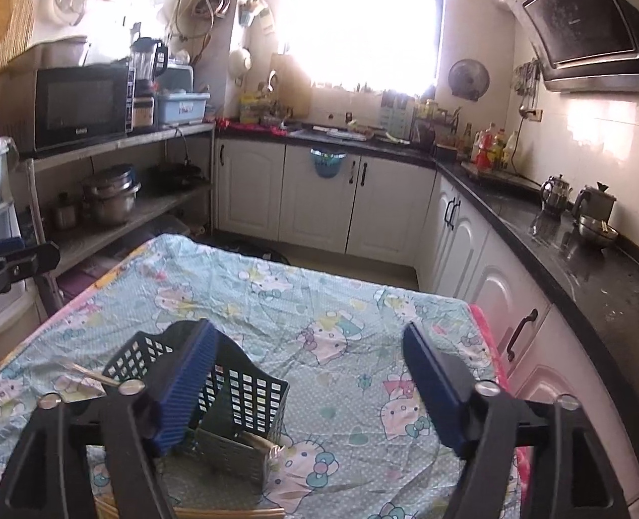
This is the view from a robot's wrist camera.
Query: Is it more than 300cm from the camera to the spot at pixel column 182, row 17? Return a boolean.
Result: false
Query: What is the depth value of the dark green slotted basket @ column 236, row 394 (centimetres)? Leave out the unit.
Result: 28.5
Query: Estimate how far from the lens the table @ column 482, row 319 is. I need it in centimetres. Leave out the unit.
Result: 59.2
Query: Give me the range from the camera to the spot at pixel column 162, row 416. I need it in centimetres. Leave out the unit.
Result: 6.6
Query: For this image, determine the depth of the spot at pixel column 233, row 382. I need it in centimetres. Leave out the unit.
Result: 28.3
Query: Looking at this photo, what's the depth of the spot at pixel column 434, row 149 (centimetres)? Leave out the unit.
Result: 167.6
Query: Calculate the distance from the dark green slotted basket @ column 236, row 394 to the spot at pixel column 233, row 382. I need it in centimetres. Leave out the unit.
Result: 1.5
